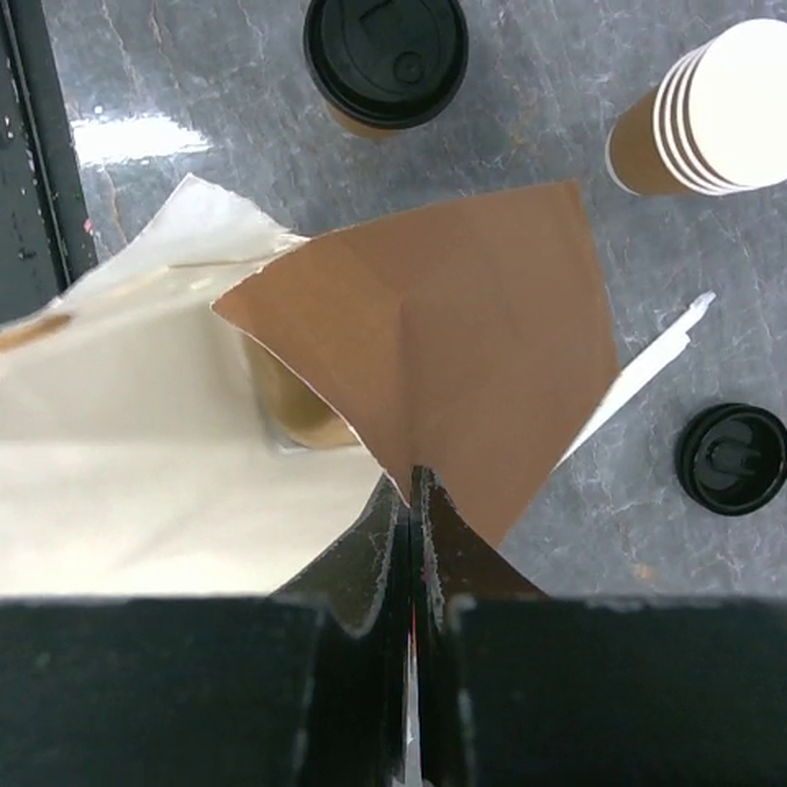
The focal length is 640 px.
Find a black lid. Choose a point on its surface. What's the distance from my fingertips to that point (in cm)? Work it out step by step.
Where the fingertips would meet: at (411, 484), depth ≈ 14.9 cm
Black lid: at (387, 58), depth ≈ 33.6 cm
Ahead = object depth - fingertip depth = 33.6 - 14.9 = 18.7 cm
Right of the fingertips ≈ -1.5 cm
Down from the fingertips ≈ -19.9 cm
Total distance = sqrt(ahead^2 + right^2 + down^2) = sqrt(18.7^2 + (-1.5)^2 + (-19.9)^2) = 27.3 cm
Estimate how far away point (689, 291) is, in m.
0.506
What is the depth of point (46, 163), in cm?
40.8
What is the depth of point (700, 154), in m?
0.358
